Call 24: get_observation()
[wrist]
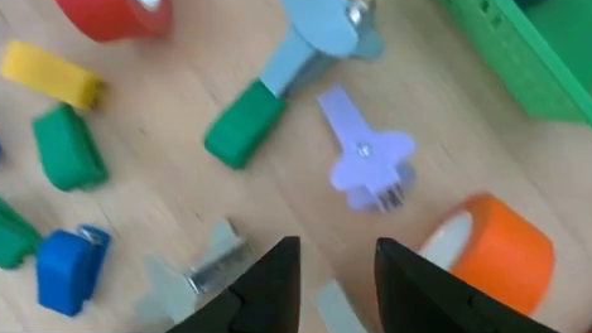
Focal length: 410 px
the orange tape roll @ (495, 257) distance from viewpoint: 123 mm
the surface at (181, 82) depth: 195 mm
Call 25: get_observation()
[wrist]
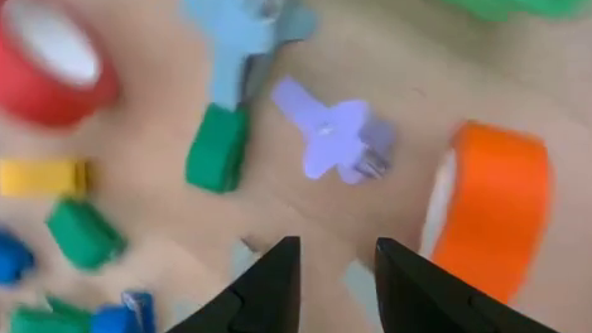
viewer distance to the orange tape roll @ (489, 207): 116 mm
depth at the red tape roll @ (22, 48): 154 mm
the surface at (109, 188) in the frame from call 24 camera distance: 196 mm
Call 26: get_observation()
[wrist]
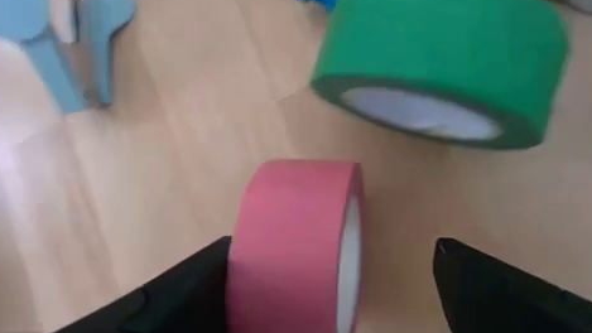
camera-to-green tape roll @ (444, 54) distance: 83 mm
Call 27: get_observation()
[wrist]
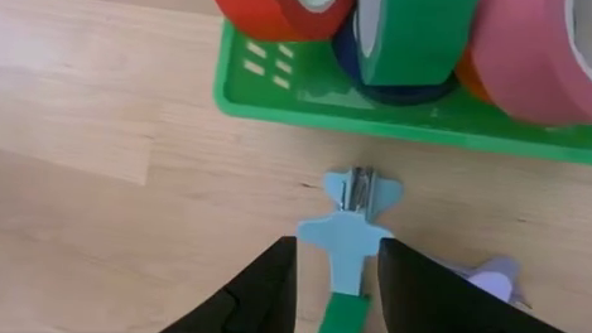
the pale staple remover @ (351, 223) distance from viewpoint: 149 mm
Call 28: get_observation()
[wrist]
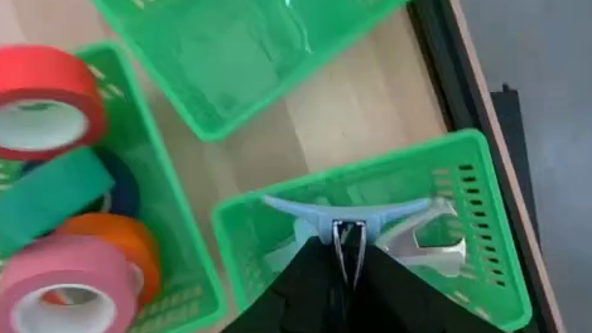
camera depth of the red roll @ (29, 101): 187 mm
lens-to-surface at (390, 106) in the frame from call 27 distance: 184 mm
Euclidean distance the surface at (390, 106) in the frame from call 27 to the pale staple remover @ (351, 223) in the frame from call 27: 63 mm
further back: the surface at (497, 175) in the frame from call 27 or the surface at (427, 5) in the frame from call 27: the surface at (497, 175) in the frame from call 27
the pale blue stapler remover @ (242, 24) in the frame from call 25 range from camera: 144 mm
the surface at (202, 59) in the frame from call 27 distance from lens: 215 mm
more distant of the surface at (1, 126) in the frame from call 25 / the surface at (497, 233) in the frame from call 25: the surface at (1, 126) in the frame from call 25
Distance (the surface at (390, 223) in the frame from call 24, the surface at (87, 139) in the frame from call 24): 145 mm
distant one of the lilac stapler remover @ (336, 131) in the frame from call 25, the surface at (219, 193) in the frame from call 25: the surface at (219, 193) in the frame from call 25
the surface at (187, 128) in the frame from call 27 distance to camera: 216 mm
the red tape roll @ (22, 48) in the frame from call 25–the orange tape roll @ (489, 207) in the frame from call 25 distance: 171 mm
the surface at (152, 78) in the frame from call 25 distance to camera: 200 mm
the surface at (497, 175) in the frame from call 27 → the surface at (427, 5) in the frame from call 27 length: 98 mm
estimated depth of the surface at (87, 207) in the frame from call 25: 206 mm
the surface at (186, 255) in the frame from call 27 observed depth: 215 mm
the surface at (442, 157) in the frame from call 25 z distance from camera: 173 mm
